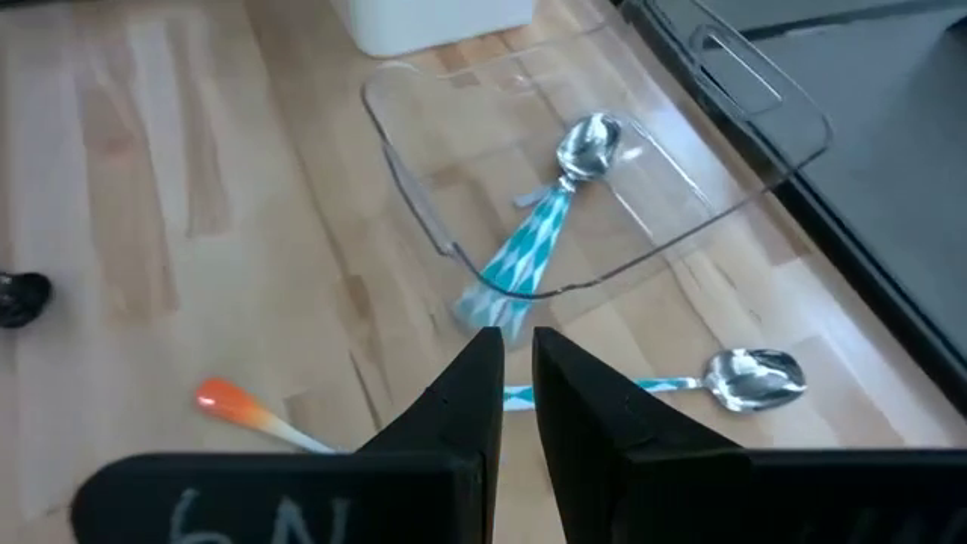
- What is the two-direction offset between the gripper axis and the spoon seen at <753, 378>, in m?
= 0.16 to the right; 0.12 down
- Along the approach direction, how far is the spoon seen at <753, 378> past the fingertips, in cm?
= 17
